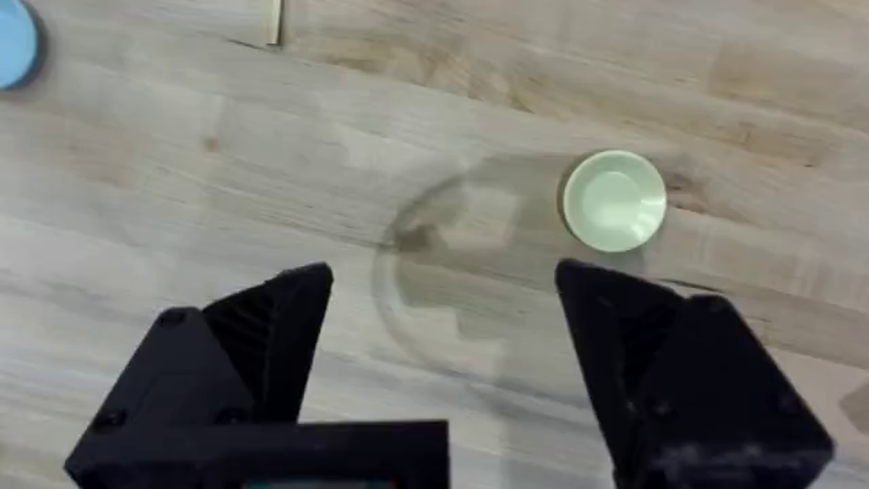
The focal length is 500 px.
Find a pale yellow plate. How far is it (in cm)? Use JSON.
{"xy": [614, 190], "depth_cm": 39.0}
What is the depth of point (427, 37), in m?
0.391
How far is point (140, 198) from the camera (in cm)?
41.0
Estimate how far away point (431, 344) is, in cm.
41.4
